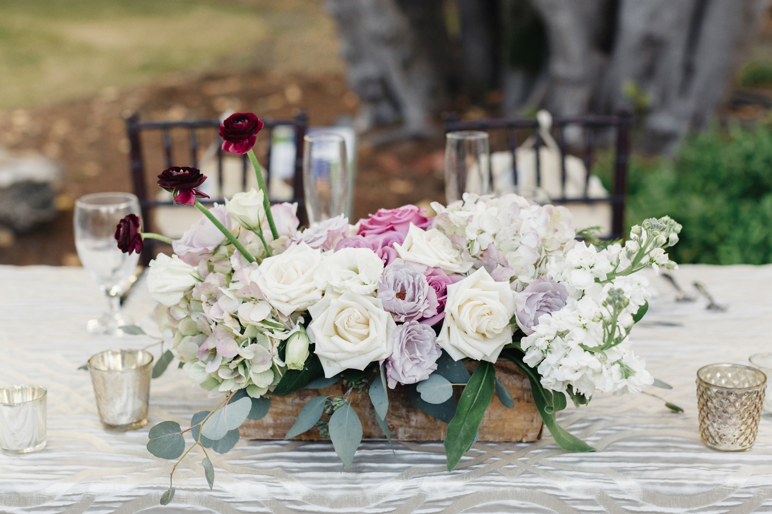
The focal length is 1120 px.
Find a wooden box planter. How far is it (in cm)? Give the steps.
Location: (410, 414)
Edges: (242, 425), (538, 412)
Span in the image = √((538 − 242)² + (425 − 412)²) = 296 px
Real span ≈ 26.9 cm
Depth = focal length × real span / span in the image = 1120 × 26.9 / 296 = 101.8 cm
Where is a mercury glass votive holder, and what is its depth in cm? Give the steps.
Location: (729, 405)
Edges: (728, 451), (731, 363)
Span in the image = √((731 − 728)² + (451 − 363)²) = 88 px
Real span ≈ 7.8 cm
Depth = focal length × real span / span in the image = 1120 × 7.8 / 88 = 99.3 cm
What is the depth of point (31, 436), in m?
1.00
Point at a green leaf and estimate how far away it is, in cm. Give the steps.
Location: (469, 413)
Edges: (448, 470), (489, 362)
Span in the image = √((489 − 448)² + (470 − 362)²) = 116 px
Real span ≈ 10.0 cm
Depth = focal length × real span / span in the image = 1120 × 10.0 / 116 = 96.6 cm
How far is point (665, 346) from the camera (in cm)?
122.1
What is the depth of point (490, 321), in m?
0.94
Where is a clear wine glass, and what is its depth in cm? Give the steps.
Location: (105, 253)
Edges: (101, 193), (112, 335)
Span in the image = √((112 − 101)² + (335 − 193)²) = 142 px
Real span ≈ 15.8 cm
Depth = focal length × real span / span in the image = 1120 × 15.8 / 142 = 124.6 cm
